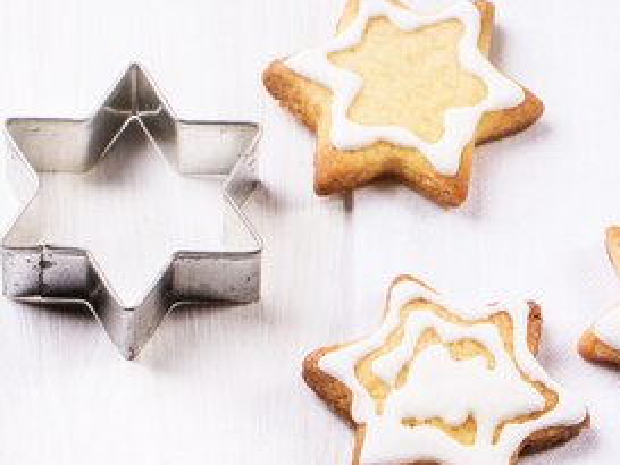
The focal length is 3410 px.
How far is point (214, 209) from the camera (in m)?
0.757
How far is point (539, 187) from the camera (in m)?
0.757
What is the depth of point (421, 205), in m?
0.755
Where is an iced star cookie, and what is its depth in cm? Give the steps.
Location: (446, 395)
Endpoints: (303, 370), (587, 420)
Size in pixels = sqrt((587 - 303)**2 + (420 - 370)**2) = 288 px
True size ~ 6.1 cm
Distance from the camera = focal length * true size / size in pixels = 3410 * 6.1 / 288 = 72.2 cm
